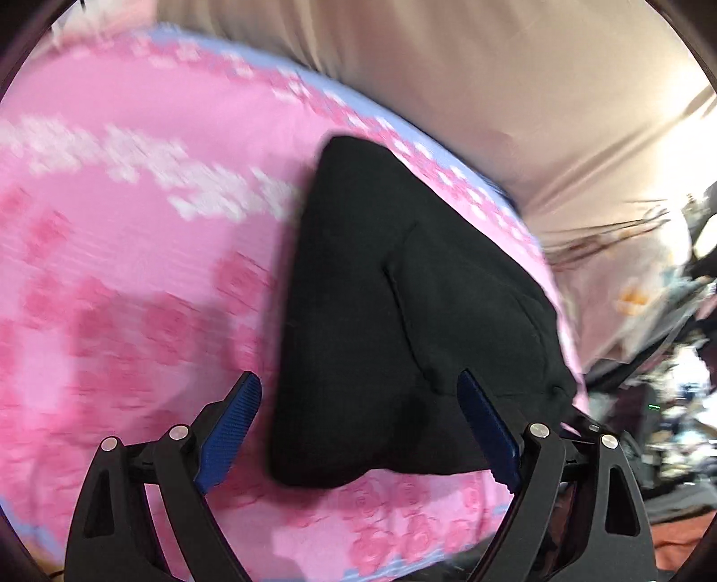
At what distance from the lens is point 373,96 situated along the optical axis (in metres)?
0.439

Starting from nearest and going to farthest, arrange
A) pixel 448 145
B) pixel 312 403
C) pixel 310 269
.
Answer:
pixel 312 403
pixel 310 269
pixel 448 145

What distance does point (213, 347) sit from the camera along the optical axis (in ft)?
0.381

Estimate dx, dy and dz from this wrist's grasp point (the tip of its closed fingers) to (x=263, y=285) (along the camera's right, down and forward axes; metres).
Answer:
(-0.053, -0.043, 0.019)

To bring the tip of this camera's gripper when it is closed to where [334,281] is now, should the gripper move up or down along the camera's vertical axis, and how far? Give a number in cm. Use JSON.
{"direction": "up", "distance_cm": 4.4}

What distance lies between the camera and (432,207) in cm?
20.0

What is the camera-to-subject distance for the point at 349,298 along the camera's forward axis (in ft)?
0.437

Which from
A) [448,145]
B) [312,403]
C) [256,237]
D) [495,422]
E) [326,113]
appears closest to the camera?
[495,422]

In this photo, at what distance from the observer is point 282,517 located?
0.306ft

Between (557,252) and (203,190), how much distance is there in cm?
95.0

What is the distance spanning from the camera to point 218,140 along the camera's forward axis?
0.180 meters

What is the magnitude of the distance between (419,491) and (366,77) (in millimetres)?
592

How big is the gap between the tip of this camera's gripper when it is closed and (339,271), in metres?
0.050

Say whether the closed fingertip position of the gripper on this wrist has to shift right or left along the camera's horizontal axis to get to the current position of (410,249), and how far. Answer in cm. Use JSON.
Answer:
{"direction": "right", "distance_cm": 3.2}

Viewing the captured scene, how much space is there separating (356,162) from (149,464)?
20.5 centimetres

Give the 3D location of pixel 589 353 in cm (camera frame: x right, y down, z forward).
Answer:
(69.2, 16.2, 60.1)

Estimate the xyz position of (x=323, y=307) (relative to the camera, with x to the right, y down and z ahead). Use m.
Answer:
(-0.016, 0.004, 0.128)

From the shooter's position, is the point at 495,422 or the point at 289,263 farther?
the point at 289,263

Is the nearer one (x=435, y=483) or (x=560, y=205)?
(x=435, y=483)

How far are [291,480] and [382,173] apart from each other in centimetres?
19.8

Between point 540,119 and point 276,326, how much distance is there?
23.93 inches

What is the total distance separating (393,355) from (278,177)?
163 mm

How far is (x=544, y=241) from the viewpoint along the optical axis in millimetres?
709

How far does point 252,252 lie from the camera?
156 millimetres

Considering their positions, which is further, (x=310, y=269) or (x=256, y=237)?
(x=256, y=237)

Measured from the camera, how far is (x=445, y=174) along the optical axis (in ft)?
1.565

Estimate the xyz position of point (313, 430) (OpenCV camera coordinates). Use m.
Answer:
(-0.018, 0.053, 0.102)
